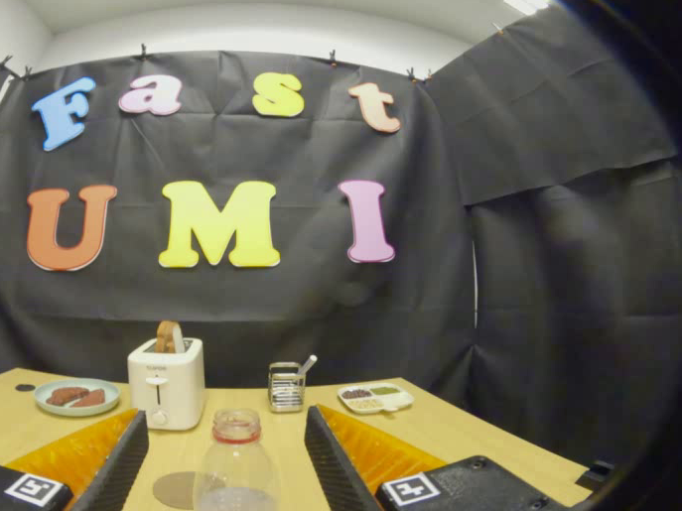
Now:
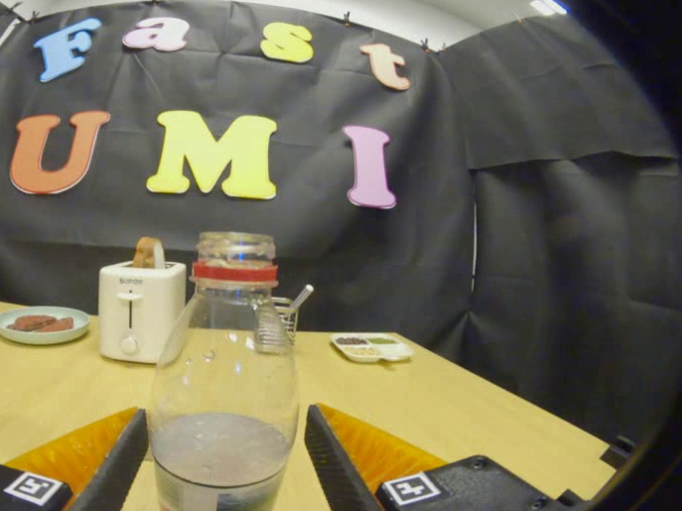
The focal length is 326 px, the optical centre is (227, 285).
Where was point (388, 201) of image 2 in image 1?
[387, 254]
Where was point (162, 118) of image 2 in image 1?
[166, 190]
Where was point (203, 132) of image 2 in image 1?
[206, 203]
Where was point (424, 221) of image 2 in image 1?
[424, 264]
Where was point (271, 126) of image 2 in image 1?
[270, 190]
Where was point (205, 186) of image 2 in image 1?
[214, 258]
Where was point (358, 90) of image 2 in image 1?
[351, 139]
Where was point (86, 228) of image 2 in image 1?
[106, 304]
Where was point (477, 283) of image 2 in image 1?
[480, 317]
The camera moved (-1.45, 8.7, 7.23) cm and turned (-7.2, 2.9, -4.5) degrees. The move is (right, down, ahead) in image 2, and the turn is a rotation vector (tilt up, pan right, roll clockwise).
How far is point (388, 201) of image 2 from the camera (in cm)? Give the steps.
Same point in image 1: (387, 254)
Lens distortion: too large to triangulate
Depth ≈ 82.8 cm
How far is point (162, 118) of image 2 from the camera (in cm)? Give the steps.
Same point in image 1: (166, 190)
Lens distortion: too large to triangulate
Depth ≈ 78.9 cm
